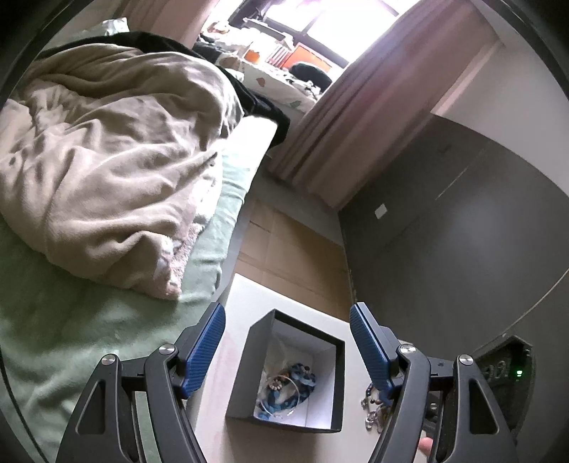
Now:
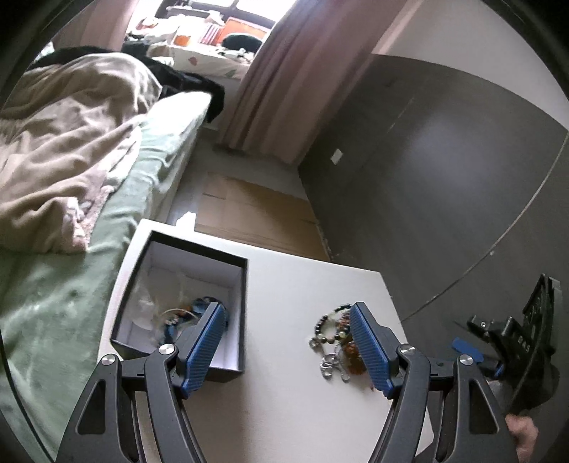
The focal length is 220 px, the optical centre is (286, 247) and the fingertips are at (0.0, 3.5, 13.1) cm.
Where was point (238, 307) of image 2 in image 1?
[332, 378]
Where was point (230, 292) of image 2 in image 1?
[315, 360]
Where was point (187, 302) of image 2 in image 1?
[286, 369]
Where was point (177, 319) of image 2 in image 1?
[281, 384]
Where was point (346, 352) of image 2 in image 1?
[382, 410]
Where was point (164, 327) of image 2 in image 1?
[268, 391]
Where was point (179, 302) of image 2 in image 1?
[281, 369]
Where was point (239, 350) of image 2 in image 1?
[333, 413]
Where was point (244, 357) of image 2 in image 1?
[340, 420]
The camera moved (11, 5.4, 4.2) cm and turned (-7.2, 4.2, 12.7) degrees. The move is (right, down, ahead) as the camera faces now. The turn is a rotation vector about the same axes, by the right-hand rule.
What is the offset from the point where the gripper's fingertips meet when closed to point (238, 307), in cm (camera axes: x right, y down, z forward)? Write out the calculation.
Match in image 1: (332, 378)
Lens distortion: too large to triangulate
Estimated depth ≈ 18.9 cm
Right of the camera ≈ -4.3 cm
Down from the camera ≈ 5.4 cm
From the fingertips = (right, down, depth) − fingertips = (-4.3, 5.4, 18.9) − (0.0, 3.5, 13.1) = (-4.3, 1.9, 5.8) cm
Between the fingers? no
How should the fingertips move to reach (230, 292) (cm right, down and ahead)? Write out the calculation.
Match in image 1: (315, 360)
Lens distortion: too large to triangulate
Estimated depth ≈ 23.5 cm
Right of the camera ≈ -6.1 cm
Down from the camera ≈ 5.0 cm
From the fingertips = (right, down, depth) − fingertips = (-6.1, 5.0, 23.5) − (0.0, 3.5, 13.1) = (-6.1, 1.5, 10.4) cm
Between the fingers? no
